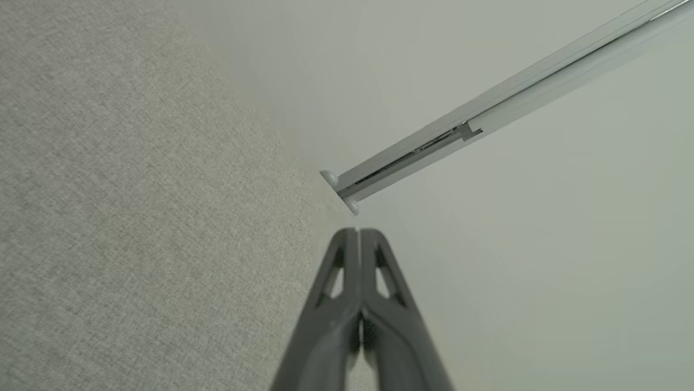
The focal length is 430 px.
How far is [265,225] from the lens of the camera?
287 mm

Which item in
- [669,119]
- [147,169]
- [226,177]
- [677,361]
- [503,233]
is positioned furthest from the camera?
[677,361]

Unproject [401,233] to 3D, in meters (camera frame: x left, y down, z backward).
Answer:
(-0.110, 0.075, -0.849)

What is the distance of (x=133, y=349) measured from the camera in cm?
17.0

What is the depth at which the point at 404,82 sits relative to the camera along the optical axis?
0.69 metres

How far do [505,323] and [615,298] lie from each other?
0.790 ft

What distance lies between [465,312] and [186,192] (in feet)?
2.75

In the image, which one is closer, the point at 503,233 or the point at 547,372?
the point at 503,233

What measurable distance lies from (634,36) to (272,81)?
1.848 ft

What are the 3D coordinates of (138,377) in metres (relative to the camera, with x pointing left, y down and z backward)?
(0.081, 0.071, -0.167)

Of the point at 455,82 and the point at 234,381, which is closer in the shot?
the point at 234,381

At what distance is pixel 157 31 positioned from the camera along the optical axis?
0.31m

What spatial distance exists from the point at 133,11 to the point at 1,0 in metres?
0.10

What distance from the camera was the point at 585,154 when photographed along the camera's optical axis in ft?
2.38

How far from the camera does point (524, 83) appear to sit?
2.215 feet

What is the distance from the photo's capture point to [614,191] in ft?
2.49

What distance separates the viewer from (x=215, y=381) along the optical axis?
0.19m

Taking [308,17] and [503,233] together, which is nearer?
[308,17]

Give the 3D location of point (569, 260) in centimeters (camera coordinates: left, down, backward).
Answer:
(-45.6, 13.3, -84.9)

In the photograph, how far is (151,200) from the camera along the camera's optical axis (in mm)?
217

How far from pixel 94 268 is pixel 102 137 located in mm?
70

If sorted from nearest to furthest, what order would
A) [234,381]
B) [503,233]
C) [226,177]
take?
[234,381]
[226,177]
[503,233]

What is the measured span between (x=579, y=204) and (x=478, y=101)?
0.29 metres
